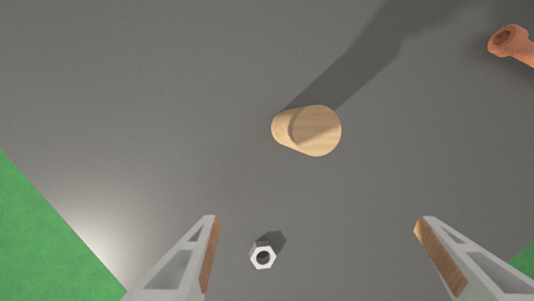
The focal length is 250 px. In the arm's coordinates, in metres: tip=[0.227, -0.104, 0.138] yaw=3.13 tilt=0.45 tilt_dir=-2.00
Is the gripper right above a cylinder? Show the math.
Cylinder: at (308, 130)
Spot straight below the gripper: (272, 173)
Offset right in the image ≈ 0.009 m
Offset up in the image ≈ 0.039 m
Image right, in the arm's axes = (cos(yaw), sin(yaw)) = (cos(3.13), sin(3.13)) = (-1.000, 0.012)
Image up, in the arm's axes = (-sin(yaw), cos(yaw)) = (-0.012, -1.000)
Move = offset right · image right + offset up · image up = 0.009 · (-1.000, 0.012) + 0.039 · (-0.012, -1.000) = (-0.009, -0.039) m
New position = tip + move = (0.227, -0.104) + (-0.009, -0.039) = (0.218, -0.143) m
Length of the move = √((-0.009)² + (-0.039)²) = 0.040 m
Lined up (within 0.02 m)? 0.040 ≥ 0.02, so no
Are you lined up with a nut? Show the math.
Nut: at (264, 260)
Spot straight below the gripper: (272, 173)
Offset right in the image ≈ -0.007 m
Offset up in the image ≈ -0.074 m
Image right, in the arm's axes = (cos(yaw), sin(yaw)) = (cos(3.13), sin(3.13)) = (-1.000, 0.012)
Image up, in the arm's axes = (-sin(yaw), cos(yaw)) = (-0.012, -1.000)
Move = offset right · image right + offset up · image up = -0.007 · (-1.000, 0.012) + (-0.074) · (-0.012, -1.000) = (0.008, 0.074) m
New position = tip + move = (0.227, -0.104) + (0.008, 0.074) = (0.235, -0.030) m
Length of the move = √(0.008² + 0.074²) = 0.074 m
Lined up (within 0.02 m)? 0.074 ≥ 0.02, so no
